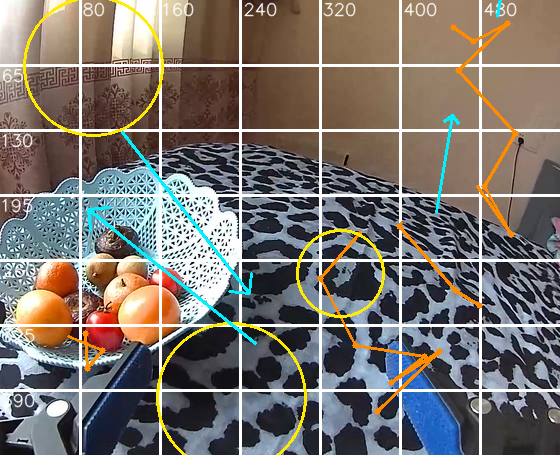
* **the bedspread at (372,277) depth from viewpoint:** 11.5in
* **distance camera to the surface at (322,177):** 19.0in
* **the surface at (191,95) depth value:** 45.1in
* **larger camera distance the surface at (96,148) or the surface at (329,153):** The surface at (329,153)
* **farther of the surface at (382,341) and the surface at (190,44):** The surface at (190,44)
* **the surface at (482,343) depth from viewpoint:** 9.2in
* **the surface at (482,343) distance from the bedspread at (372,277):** 5.3in
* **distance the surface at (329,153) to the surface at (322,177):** 48.4in
